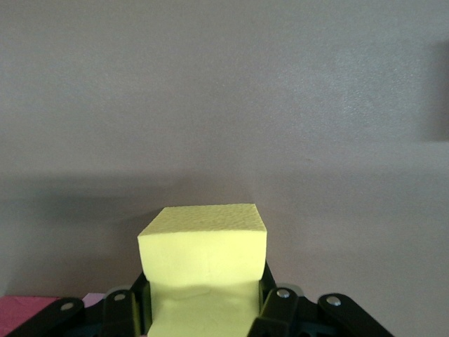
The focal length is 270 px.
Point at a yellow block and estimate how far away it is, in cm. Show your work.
Location: (203, 252)
Endpoints: (143, 270), (262, 270)
Size in pixels = 262 − 143 = 119 px
Physical size ≈ 5.4 cm
Depth = focal length × physical size / size in pixels = 270 × 5.4 / 119 = 12.3 cm
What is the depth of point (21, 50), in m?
0.173
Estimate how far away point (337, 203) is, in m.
0.181
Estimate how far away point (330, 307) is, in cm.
10.2
